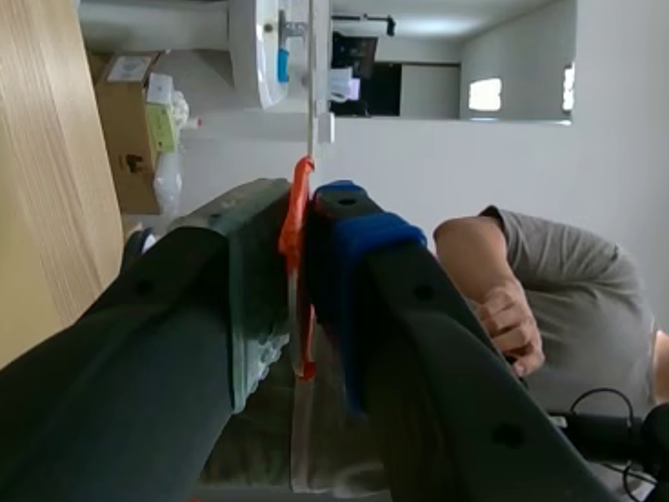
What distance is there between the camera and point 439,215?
247.7 centimetres

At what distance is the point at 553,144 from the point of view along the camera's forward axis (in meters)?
2.392

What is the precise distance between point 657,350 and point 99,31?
6.096ft

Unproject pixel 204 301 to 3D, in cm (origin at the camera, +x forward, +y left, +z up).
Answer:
(9.5, 1.7, -0.6)

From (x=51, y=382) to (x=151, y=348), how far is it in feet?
0.041

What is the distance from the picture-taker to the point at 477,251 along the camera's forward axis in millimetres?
929

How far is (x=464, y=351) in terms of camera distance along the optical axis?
0.259 feet

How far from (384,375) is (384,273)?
1.3 cm

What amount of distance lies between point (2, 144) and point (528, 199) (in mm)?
2401

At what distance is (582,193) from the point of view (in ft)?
7.949

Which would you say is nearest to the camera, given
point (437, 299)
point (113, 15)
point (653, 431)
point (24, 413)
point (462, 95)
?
point (24, 413)

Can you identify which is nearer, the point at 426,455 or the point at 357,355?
the point at 426,455

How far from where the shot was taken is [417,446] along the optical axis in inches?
3.11

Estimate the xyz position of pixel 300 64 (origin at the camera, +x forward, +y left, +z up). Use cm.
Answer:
(239.6, 11.5, 63.8)

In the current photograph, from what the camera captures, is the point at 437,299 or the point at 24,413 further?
the point at 437,299

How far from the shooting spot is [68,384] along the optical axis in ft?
0.237

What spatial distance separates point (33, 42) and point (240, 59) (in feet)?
5.897

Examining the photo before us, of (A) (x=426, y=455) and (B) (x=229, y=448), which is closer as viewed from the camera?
(A) (x=426, y=455)

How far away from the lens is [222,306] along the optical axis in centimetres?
10.1

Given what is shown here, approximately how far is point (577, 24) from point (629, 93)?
0.298 m

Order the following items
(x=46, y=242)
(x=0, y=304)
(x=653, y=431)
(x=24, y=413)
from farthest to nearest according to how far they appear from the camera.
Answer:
(x=653, y=431) > (x=46, y=242) > (x=0, y=304) > (x=24, y=413)

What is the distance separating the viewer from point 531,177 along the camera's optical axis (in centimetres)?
242.4

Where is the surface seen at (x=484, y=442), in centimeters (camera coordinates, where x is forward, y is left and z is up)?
(6.7, -1.4, -1.8)
